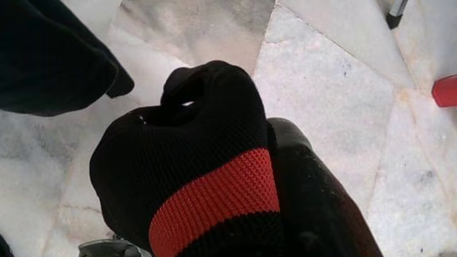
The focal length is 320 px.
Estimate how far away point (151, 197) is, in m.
0.063
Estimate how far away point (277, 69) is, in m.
0.653
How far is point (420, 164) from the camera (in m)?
0.682
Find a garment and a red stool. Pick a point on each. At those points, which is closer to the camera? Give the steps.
Garment: at (182, 176), depth ≈ 6.1 cm
Red stool: at (445, 87), depth ≈ 67.5 cm
Depths: 6.1 < 67.5
Closer to the camera: garment
